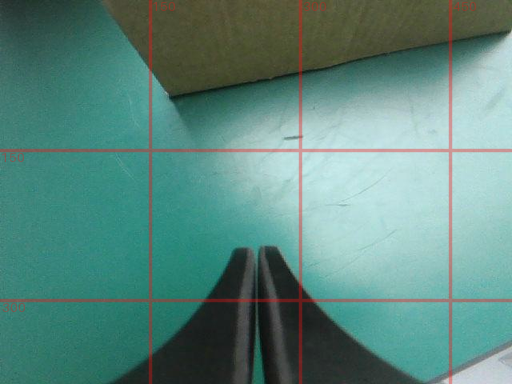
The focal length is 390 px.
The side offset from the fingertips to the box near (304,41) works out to 2 centimetres right.
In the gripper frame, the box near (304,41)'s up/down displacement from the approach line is 6 centimetres up.
